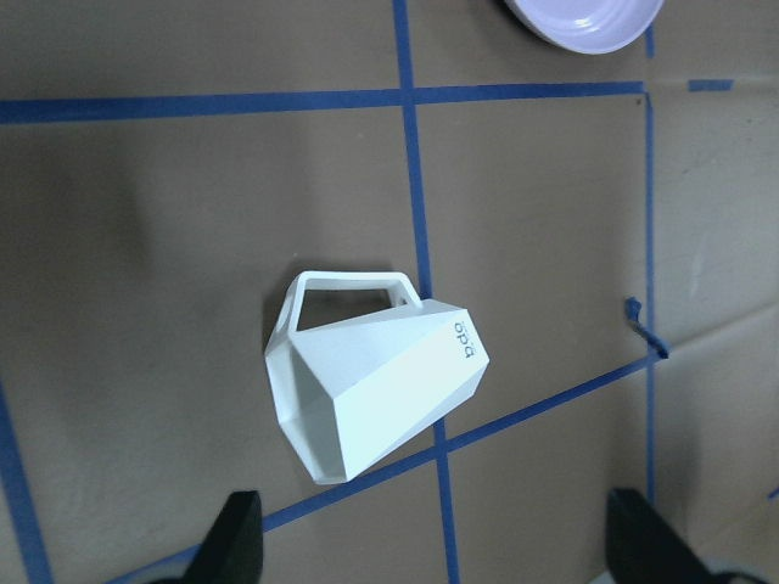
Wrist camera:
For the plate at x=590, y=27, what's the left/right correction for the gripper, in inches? Around 5.2 in right.
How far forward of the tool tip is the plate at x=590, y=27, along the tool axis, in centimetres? The plate at x=590, y=27: 27.4 cm.
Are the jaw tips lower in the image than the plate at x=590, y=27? Yes.
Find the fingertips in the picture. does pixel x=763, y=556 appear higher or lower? Pixel x=763, y=556 is lower in the picture.
